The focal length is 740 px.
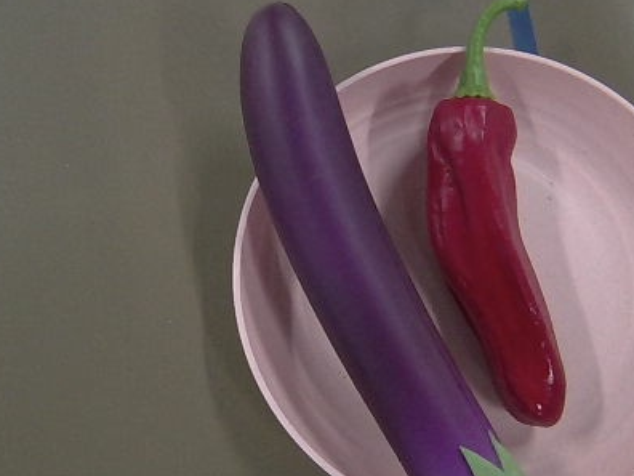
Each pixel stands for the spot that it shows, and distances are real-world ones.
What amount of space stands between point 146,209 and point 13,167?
6.9 cm

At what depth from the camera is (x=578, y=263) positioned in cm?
33.6

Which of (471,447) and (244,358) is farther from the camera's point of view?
(244,358)

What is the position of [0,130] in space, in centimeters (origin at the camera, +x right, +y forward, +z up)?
(-15.5, 35.7, 5.2)

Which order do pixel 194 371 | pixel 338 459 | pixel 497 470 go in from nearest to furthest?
pixel 497 470, pixel 338 459, pixel 194 371

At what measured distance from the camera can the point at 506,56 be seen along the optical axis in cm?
33.0

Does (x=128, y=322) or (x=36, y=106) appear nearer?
(x=128, y=322)

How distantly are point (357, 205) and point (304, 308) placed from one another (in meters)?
0.06

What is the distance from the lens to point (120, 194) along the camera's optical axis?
349mm

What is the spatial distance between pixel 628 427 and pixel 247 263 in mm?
172

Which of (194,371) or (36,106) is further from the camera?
(36,106)

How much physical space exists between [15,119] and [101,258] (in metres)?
0.08

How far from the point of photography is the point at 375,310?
0.28 metres

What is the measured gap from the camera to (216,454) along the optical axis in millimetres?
324

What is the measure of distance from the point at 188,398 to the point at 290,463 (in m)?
0.05

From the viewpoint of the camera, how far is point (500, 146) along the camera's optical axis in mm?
311

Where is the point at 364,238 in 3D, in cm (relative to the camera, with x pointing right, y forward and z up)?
(1.8, 28.5, 0.0)

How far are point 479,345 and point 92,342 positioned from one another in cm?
17.3

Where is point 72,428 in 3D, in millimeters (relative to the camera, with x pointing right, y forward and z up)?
(-108, 327, -85)

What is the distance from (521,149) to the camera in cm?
34.7

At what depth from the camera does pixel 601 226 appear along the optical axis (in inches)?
13.33

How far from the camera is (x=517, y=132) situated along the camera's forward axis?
1.138 ft

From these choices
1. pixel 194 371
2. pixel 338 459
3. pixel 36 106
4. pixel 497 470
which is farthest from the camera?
pixel 36 106
